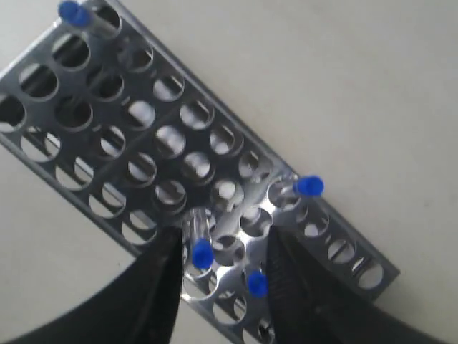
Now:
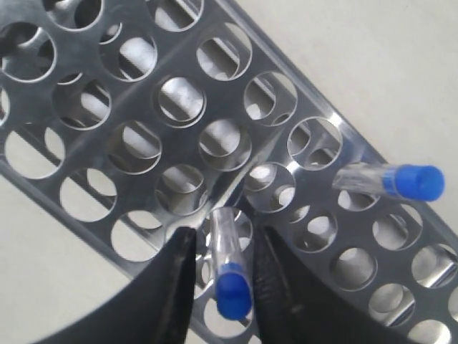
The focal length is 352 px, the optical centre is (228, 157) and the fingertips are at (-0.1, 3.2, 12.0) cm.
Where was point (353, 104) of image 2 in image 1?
[293, 144]
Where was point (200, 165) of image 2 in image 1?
[182, 181]
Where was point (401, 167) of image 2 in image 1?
[301, 177]
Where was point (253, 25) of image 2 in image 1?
[216, 98]
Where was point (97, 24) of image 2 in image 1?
[118, 96]
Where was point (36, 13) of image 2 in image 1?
[80, 90]
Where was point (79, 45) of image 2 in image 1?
[106, 108]
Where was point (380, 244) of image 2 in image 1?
[305, 233]
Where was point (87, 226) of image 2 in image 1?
[106, 220]
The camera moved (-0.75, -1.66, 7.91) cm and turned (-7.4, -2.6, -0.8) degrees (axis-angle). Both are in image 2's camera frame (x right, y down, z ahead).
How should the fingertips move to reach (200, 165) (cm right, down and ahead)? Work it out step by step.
Match in image 1: (182, 181)
Lens distortion: small
With the camera's turn undone = (182, 181) rotated by (7.4, 2.6, 0.8) degrees = (198, 135)
Parallax in y = 135 - 165 = -30 px
Pixels from centre = 135 - 157 = -22 px
Depth = (focal length * move down - pixels from centre * move ahead) / parallax = (352 * (-1.66) - (-22) * 7.91) / (-30) = (-584.32 - (-174.02)) / (-30) = -410.3 / (-30) = 13.7 cm
Right of the camera = (x - centre x) * depth / focal length = (200 - 228) * 13.7 / 352 = -1.1 cm
Down from the camera = (y - centre y) * depth / focal length = (165 - 157) * 13.7 / 352 = 0.3 cm
From the fingertips = (right, down, depth) - fingertips = (-1.1, 0.3, 13.7) - (-0.1, 3.2, 12.0) = (-1.0, -2.9, 1.7) cm
Would closing now pinch that exact spot? no
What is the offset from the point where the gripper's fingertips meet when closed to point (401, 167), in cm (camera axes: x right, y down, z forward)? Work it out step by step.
Match in image 1: (301, 177)
Lens distortion: small
With the camera's turn undone = (301, 177) rotated by (7.4, 2.6, 0.8) degrees = (318, 133)
Parallax in x = 318 - 401 = -83 px
Pixels from centre = 318 - 228 = 90 px
Depth = (focal length * move right - pixels from centre * move ahead) / parallax = (352 * (-0.75) - 90 * 7.91) / (-83) = (-264 - 711.9) / (-83) = -975.9 / (-83) = 11.8 cm
Right of the camera = (x - centre x) * depth / focal length = (401 - 228) * 11.8 / 352 = 5.8 cm
Down from the camera = (y - centre y) * depth / focal length = (167 - 157) * 11.8 / 352 = 0.3 cm
From the fingertips = (right, down, depth) - fingertips = (5.8, 0.3, 11.8) - (-0.1, 3.2, 12.0) = (5.9, -2.9, -0.2) cm
Would closing now pinch that exact spot? no
